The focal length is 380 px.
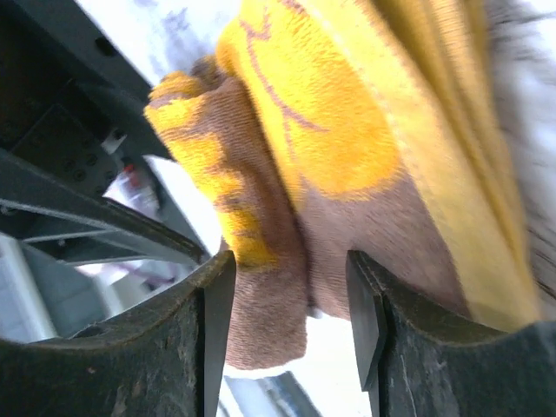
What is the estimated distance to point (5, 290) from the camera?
2.066m

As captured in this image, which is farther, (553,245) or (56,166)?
(56,166)

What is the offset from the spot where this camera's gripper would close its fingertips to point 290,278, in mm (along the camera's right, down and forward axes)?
(0, 10, 10)

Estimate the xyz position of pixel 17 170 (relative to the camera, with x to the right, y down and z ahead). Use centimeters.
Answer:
(-9.6, -1.4, 14.7)

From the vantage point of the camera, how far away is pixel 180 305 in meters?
0.091

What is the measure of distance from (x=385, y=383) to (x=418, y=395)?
0.99 inches

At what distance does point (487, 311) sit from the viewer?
0.289 feet

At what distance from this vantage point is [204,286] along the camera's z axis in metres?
0.105

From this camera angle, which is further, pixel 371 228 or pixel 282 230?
pixel 282 230

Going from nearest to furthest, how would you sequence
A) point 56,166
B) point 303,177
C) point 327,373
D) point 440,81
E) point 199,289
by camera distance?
1. point 440,81
2. point 199,289
3. point 303,177
4. point 56,166
5. point 327,373

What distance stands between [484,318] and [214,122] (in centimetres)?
10.7

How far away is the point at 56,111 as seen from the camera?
0.598 feet

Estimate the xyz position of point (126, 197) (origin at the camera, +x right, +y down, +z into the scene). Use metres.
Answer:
(-0.182, -0.013, 0.471)

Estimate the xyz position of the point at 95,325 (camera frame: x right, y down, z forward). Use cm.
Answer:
(-3.8, 2.4, 8.1)

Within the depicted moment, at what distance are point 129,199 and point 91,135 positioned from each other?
288mm

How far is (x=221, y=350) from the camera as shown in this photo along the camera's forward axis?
4.91 inches

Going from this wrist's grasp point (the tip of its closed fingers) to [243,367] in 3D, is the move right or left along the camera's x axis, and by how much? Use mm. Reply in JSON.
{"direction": "left", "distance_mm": 21}

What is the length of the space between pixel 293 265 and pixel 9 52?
14.5cm

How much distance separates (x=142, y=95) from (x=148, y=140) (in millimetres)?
26

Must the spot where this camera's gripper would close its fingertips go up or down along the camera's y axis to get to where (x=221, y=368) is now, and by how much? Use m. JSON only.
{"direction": "down", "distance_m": 0.032}

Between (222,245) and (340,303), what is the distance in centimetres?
5.6

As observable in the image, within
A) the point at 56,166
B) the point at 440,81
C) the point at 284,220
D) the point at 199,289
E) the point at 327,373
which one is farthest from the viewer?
the point at 327,373

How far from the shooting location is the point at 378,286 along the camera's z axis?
0.101m

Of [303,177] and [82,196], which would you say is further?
[82,196]

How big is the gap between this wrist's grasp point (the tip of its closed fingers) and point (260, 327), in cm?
3.8

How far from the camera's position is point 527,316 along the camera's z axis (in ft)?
0.271

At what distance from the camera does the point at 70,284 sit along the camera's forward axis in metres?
2.097
